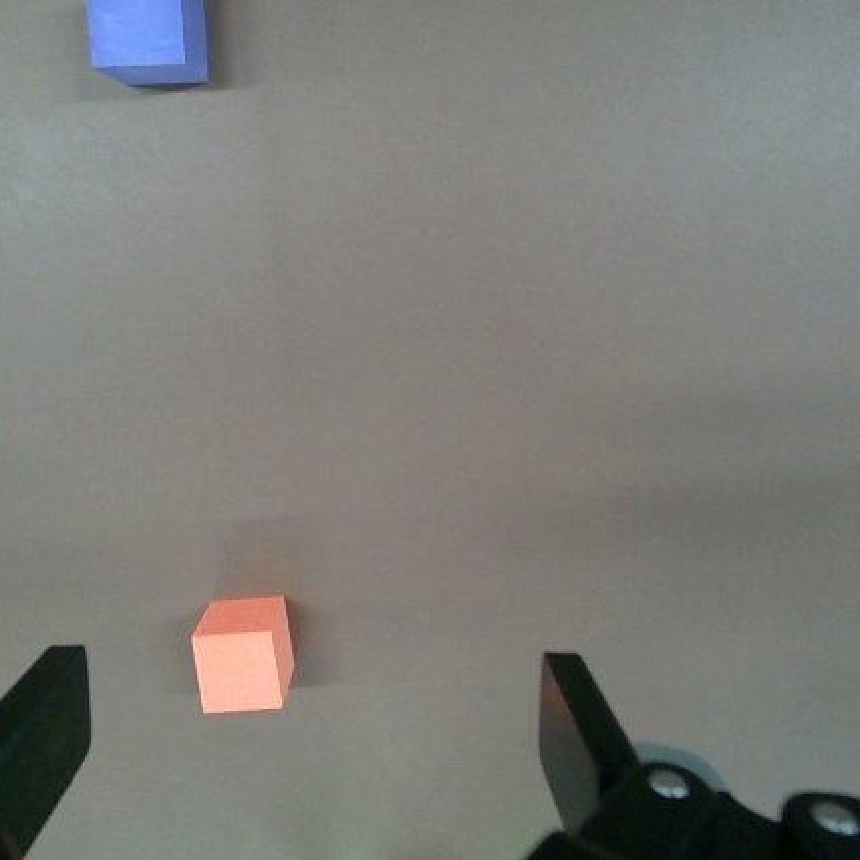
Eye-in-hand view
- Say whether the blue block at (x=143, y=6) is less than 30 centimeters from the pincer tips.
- No.
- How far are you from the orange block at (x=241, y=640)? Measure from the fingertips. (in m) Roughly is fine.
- 0.42 meters.
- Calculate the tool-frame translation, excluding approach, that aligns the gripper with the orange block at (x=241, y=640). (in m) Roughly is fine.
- 0.08 meters to the left, 0.17 meters down.
